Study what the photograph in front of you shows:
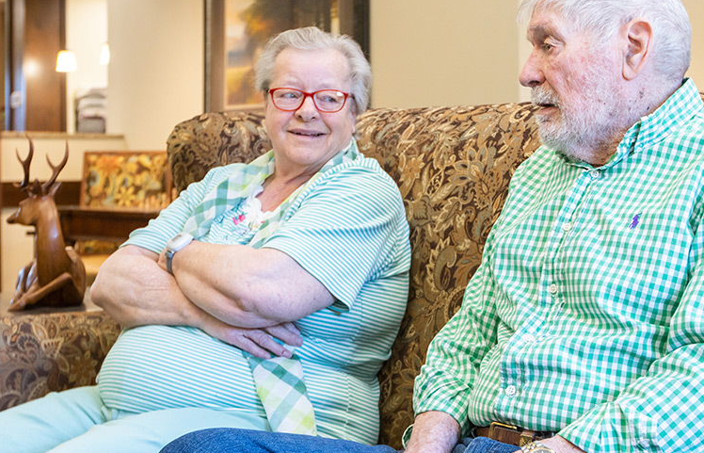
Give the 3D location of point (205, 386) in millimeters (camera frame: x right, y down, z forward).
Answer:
(-245, 268, 1889)

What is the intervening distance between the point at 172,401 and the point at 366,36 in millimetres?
3466

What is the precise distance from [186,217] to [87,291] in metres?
1.18

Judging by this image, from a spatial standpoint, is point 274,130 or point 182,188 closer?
point 274,130

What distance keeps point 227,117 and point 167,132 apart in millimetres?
4146

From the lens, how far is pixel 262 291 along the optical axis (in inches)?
72.2

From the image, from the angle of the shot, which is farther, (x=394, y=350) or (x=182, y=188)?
(x=182, y=188)

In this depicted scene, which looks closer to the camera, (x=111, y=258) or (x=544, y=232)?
(x=544, y=232)

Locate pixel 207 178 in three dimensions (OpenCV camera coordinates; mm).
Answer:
(-285, -94, 2264)

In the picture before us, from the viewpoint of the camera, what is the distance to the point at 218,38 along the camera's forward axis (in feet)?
19.9

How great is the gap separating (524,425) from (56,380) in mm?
1128

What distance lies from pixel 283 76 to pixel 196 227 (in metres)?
0.35

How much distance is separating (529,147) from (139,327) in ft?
2.49

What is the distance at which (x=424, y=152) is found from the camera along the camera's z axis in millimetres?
2134

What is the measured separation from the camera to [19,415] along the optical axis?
195cm

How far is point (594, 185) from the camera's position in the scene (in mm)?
1564

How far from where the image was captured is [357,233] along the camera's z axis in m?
1.91

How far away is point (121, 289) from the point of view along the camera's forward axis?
205cm

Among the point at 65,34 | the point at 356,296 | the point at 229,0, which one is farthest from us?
the point at 65,34

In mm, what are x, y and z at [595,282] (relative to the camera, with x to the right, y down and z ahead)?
(320, 73, 1463)

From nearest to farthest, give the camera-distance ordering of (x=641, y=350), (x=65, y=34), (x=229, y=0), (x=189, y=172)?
(x=641, y=350) < (x=189, y=172) < (x=229, y=0) < (x=65, y=34)

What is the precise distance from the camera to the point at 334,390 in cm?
194

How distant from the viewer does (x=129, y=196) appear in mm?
6419
